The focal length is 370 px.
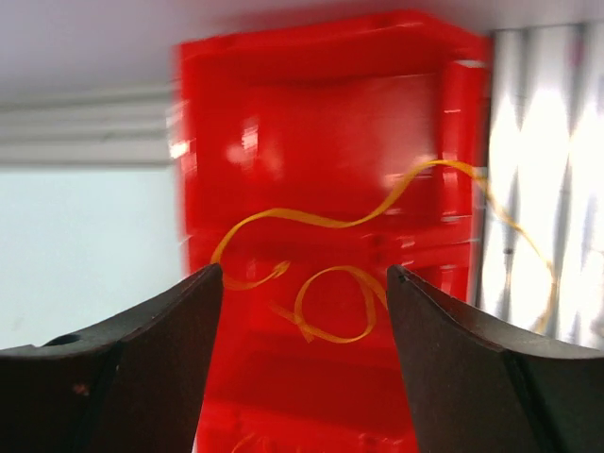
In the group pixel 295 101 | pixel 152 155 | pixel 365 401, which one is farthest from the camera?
pixel 152 155

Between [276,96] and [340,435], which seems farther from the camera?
[276,96]

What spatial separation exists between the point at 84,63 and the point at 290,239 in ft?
0.742

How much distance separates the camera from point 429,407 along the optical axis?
0.096 m

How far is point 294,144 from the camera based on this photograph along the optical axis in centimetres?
28.5

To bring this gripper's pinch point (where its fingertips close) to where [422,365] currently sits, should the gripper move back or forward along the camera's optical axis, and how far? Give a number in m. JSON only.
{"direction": "back", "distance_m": 0.048}

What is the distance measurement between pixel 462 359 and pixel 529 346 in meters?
0.013

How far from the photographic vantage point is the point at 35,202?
380mm

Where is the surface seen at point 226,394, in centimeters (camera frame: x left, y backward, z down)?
(5.5, -25.2, 11.4)

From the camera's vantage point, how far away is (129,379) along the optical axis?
0.232 feet

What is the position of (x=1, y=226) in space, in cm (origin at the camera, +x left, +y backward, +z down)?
(33.4, -40.0, -0.3)

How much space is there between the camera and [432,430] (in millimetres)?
93

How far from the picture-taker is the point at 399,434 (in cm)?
21.6

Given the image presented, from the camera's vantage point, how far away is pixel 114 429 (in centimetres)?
6.8

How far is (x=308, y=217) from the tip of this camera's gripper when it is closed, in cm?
6.9

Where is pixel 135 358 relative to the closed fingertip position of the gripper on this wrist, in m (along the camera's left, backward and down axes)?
(0.033, 0.076, 0.009)

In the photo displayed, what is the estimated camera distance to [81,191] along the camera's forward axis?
1.178 ft

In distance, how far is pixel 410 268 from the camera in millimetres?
203

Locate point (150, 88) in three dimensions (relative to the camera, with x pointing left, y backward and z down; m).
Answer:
(0.150, -0.352, -0.135)

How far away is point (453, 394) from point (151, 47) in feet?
0.902

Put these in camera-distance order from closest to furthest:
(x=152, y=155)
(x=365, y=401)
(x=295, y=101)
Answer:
1. (x=365, y=401)
2. (x=295, y=101)
3. (x=152, y=155)

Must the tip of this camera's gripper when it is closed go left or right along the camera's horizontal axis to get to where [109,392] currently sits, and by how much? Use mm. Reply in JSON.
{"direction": "left", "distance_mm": 33}

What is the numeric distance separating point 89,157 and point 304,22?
271 mm

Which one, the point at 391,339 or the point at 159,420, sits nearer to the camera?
the point at 159,420

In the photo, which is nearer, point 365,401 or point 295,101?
point 365,401

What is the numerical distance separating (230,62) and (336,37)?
2.81 inches

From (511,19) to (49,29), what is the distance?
0.277 metres
